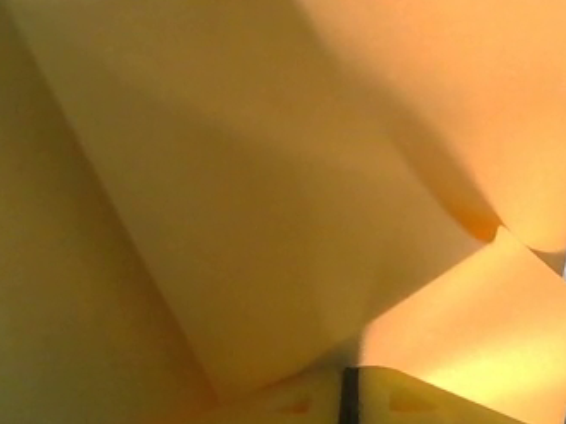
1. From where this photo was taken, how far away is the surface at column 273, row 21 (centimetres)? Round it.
6 cm or so.
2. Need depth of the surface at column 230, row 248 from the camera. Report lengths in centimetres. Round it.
7 cm from the camera.
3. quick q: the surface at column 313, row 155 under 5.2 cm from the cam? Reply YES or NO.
NO.
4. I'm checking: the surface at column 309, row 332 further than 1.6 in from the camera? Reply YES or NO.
YES.
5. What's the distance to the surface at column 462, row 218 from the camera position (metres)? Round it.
0.09 m from the camera.
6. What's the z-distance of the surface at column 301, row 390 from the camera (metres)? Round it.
It's 0.08 m away.
